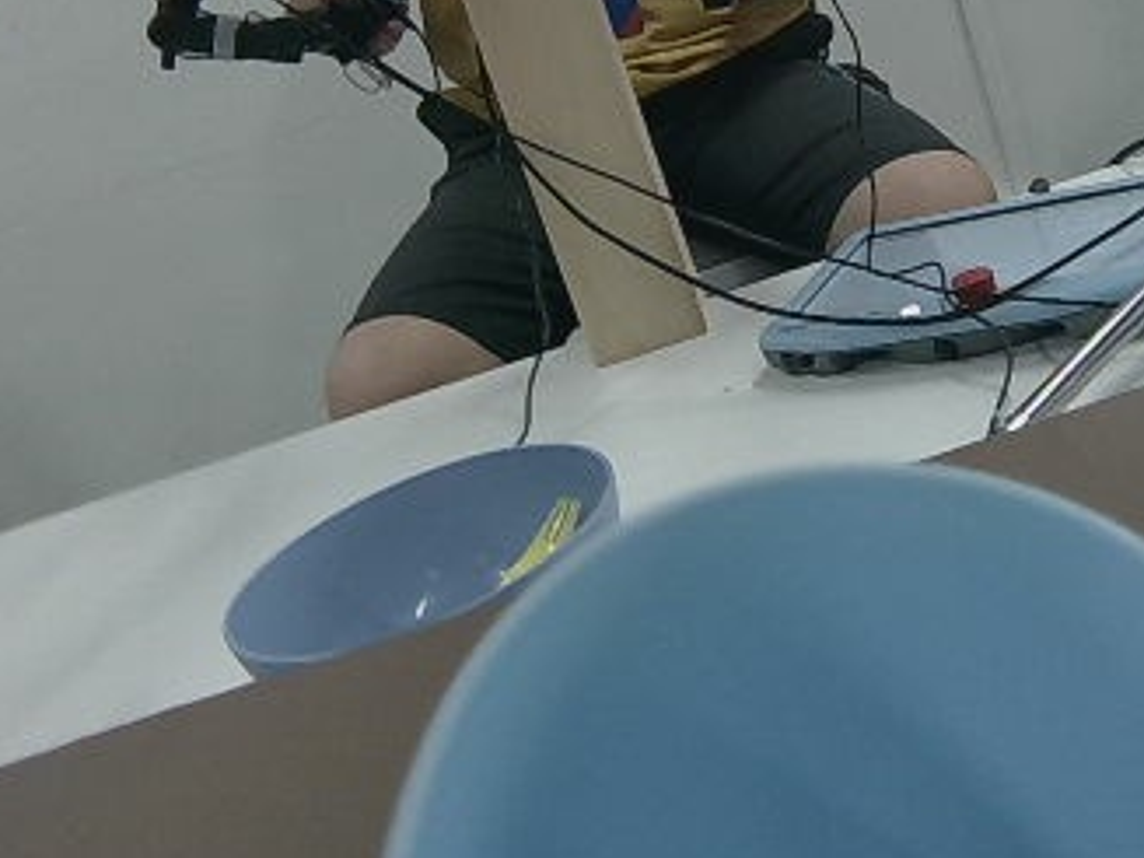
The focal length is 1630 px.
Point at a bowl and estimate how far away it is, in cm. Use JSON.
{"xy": [467, 530], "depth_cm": 85.7}
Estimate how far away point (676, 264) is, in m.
1.258
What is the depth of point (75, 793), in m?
0.636
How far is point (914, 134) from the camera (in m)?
1.477
